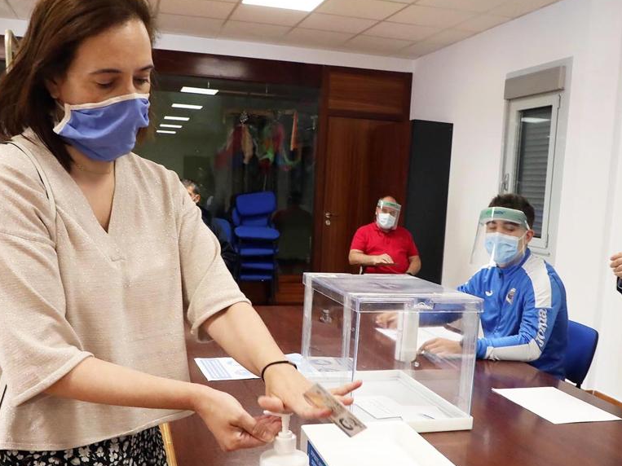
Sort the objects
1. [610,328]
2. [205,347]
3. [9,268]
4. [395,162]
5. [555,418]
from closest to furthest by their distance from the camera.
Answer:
[9,268] → [555,418] → [205,347] → [610,328] → [395,162]

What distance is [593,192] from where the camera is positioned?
3871 millimetres

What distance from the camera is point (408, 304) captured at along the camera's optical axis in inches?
56.1

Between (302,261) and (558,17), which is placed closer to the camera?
(558,17)

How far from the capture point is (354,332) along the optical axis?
1414 mm

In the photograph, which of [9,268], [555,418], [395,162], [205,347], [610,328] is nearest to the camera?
[9,268]

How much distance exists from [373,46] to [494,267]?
4282 millimetres

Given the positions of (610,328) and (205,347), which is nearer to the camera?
(205,347)

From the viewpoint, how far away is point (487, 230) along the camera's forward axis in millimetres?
2149

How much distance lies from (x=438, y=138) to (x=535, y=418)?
453 centimetres

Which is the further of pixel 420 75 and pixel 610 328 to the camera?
pixel 420 75

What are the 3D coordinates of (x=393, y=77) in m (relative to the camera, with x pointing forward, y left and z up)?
(6.55, -0.93, 1.75)

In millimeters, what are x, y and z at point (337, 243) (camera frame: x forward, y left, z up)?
(6516, -301, -111)

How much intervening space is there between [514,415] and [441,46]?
504 centimetres

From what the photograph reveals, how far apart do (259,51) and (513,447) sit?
5536mm

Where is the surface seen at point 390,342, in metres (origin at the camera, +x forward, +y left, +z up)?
(1.61, -0.22, -0.30)

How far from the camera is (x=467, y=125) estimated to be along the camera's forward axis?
5532mm

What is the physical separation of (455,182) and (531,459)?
4.69m

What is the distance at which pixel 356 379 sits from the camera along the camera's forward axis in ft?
4.96

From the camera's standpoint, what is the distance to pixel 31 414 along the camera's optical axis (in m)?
0.80

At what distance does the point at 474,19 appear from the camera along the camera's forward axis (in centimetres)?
485

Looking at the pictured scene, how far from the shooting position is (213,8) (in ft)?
16.4

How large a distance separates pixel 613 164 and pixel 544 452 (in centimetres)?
302
